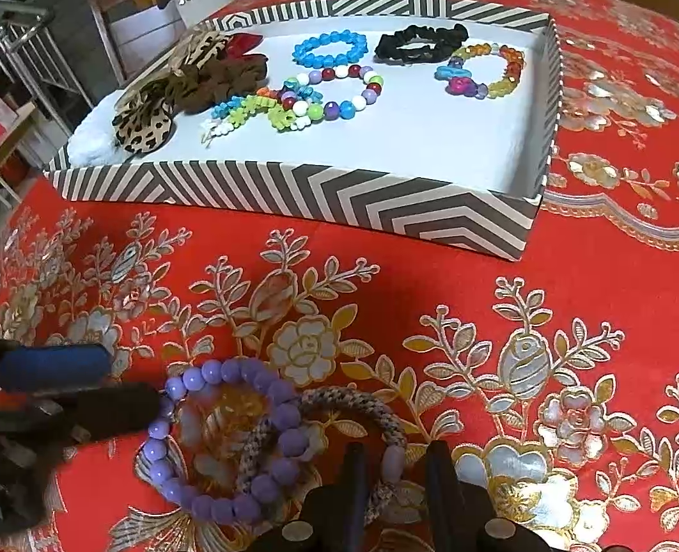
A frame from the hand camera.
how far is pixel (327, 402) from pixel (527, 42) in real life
Somewhere around 29.4cm.
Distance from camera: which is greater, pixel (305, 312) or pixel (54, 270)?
Pixel (54, 270), it's more distant.
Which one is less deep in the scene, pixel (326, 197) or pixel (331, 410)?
Pixel (331, 410) sits closer.
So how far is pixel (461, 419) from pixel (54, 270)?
Close to 26.7cm.
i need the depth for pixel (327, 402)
Close to 13.3cm.
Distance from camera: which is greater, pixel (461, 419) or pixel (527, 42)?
Pixel (527, 42) is the farther one.
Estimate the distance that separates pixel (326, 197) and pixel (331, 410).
That's roughly 8.3cm.
